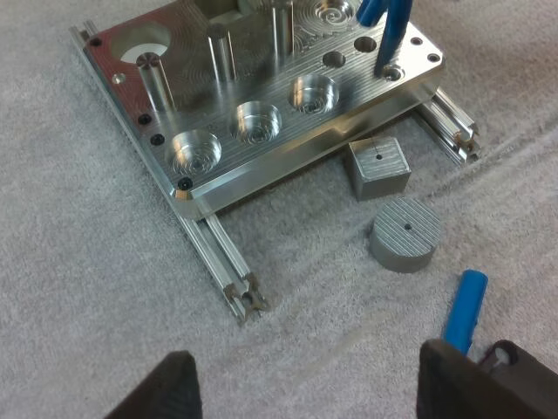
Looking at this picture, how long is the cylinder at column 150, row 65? around 44 millimeters
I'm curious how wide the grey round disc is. Roughly 47 millimeters.
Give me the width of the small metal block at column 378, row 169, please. roughly 45 millimeters
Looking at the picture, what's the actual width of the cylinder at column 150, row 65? My estimate is 17 millimeters.
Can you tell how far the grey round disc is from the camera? The depth is 385 millimeters.
